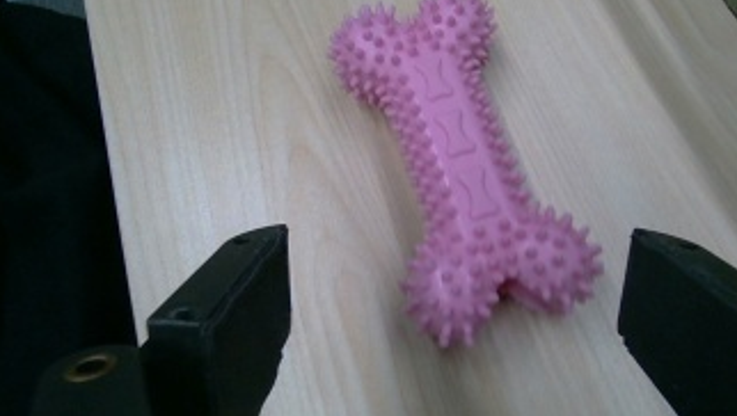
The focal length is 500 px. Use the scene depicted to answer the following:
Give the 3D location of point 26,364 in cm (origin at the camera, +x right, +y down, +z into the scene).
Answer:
(-15.1, 7.0, 23.0)

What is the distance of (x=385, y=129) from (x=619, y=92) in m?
0.09

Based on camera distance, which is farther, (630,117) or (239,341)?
(630,117)

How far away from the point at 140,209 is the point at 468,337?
0.13 metres

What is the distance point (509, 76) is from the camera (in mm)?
186

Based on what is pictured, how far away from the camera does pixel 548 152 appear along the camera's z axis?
17.4 cm

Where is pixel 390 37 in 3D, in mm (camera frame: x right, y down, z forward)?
(8, -57, 167)

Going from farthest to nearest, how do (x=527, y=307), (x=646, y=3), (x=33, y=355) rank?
(x=33, y=355) > (x=646, y=3) > (x=527, y=307)

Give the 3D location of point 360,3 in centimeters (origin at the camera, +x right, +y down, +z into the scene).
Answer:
(-0.3, -8.4, 20.6)

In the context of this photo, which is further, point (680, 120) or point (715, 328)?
point (680, 120)

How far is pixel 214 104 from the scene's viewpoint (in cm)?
19.8

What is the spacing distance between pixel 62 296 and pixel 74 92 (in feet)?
0.39

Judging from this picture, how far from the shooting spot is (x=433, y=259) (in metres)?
0.14

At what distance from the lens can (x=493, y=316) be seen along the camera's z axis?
0.16 m

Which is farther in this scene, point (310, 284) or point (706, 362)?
point (310, 284)

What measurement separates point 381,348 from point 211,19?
151 mm

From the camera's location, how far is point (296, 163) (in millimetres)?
185

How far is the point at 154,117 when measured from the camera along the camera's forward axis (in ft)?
0.65

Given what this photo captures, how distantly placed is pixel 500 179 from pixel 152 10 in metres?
0.17

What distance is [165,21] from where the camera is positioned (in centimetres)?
21.5

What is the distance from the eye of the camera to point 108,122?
201 mm

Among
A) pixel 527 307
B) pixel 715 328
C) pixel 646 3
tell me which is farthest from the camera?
pixel 646 3
